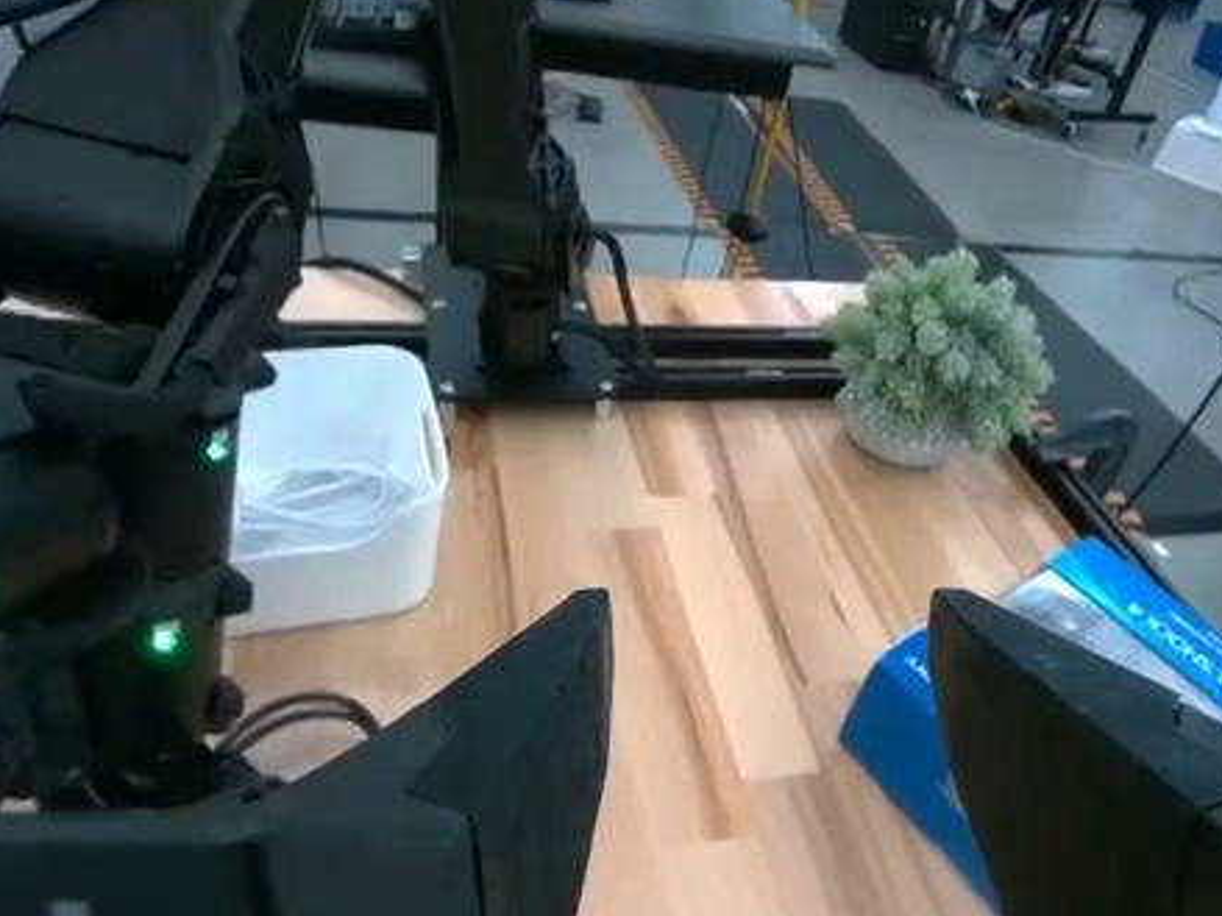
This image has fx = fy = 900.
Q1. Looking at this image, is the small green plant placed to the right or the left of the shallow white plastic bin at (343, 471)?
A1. right

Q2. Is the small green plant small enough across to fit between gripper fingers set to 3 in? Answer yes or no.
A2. no

